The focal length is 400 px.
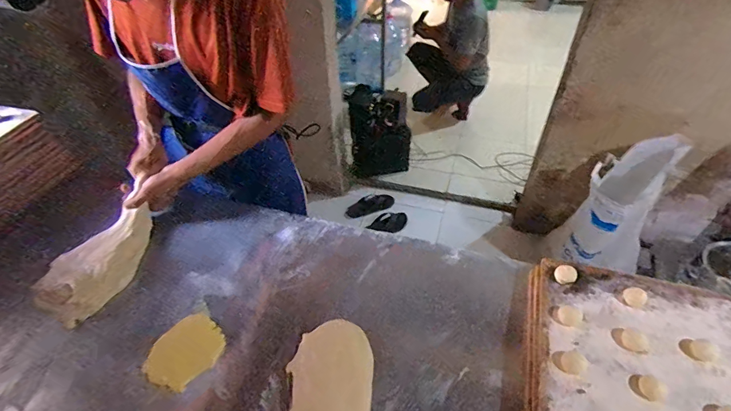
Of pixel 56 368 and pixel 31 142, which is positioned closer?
pixel 56 368

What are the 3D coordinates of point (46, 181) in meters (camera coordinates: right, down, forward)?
(-0.628, -0.047, 0.786)

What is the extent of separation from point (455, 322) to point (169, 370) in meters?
0.462

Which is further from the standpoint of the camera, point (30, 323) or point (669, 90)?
point (669, 90)

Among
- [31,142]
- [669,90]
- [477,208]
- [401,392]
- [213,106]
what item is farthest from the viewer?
[477,208]

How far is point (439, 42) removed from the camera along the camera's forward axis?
99.35 inches

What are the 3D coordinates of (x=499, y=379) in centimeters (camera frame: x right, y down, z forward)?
(20.1, 26.1, 59.9)

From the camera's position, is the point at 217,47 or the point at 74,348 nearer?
the point at 74,348

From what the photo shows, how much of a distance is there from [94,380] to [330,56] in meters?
1.565

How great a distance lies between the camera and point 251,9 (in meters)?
0.708

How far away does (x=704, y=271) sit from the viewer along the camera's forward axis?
1.384 m

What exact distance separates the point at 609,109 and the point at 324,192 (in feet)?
4.525

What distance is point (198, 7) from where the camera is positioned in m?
0.713

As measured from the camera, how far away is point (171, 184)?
0.813 metres

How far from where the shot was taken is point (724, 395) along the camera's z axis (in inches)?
20.73

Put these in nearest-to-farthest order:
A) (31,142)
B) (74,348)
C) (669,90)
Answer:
(74,348)
(31,142)
(669,90)

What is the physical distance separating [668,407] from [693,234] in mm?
1416

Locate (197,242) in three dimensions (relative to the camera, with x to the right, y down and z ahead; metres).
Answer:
(-0.335, 0.075, 0.800)

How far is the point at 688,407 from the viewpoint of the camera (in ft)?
1.715

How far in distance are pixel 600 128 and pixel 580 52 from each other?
0.331 meters

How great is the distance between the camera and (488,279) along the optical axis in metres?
0.728

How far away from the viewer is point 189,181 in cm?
83.9

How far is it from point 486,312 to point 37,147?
886mm
